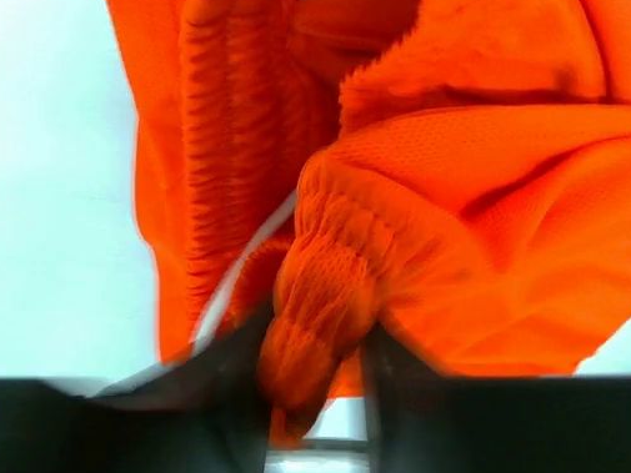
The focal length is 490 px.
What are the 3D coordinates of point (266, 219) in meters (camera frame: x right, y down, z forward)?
(-0.019, -0.007, 0.198)

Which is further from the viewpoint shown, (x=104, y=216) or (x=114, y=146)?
(x=104, y=216)

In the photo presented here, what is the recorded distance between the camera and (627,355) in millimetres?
317

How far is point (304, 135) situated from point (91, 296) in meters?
0.166

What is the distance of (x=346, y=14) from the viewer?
0.168 m

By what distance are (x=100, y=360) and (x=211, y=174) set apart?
196mm

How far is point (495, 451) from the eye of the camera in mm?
30

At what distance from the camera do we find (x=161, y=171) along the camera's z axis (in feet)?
0.679

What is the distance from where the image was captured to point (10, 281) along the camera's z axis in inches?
10.63

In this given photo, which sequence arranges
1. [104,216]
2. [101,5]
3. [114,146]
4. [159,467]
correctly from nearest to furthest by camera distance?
[159,467], [101,5], [114,146], [104,216]

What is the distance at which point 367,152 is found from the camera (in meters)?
0.132

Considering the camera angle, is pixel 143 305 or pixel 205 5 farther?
pixel 143 305

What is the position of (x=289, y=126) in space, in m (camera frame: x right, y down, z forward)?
(-0.010, -0.042, 0.187)

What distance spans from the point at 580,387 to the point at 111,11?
0.185 metres

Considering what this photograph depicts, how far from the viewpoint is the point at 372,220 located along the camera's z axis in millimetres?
122

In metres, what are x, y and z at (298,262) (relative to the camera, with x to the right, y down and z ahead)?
(-0.004, 0.006, 0.116)

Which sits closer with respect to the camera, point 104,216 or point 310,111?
point 310,111

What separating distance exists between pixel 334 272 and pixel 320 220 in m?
0.014

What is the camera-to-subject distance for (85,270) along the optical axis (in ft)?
0.868

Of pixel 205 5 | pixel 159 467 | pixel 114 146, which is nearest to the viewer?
pixel 159 467

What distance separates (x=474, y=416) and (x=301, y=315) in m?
0.080

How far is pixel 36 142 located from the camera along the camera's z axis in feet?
0.704

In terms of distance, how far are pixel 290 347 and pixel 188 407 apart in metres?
0.048
